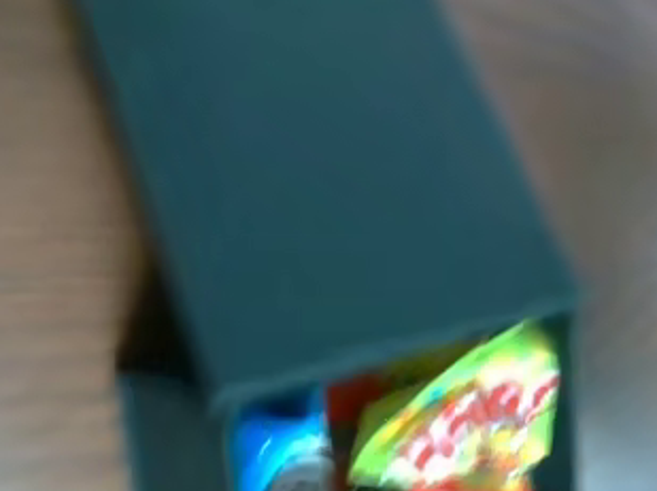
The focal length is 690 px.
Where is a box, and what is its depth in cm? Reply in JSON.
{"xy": [351, 243], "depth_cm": 26.0}
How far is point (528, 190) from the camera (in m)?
0.326
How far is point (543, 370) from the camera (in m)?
0.303
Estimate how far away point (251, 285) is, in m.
0.231
